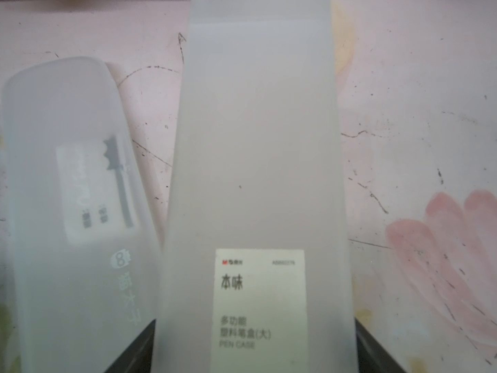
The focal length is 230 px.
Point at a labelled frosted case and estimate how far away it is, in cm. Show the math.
Position in the image: (85, 244)
Edges: (12, 238), (153, 227)
Apparent span = sqrt((153 - 12)^2 + (238 - 227)^2) = 141 px
True span: about 8.6 cm
Depth = focal length * true span / apparent span = 230 * 8.6 / 141 = 14.0 cm
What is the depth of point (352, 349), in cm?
7.9
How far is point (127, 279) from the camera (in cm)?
13.7
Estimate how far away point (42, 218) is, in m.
0.15
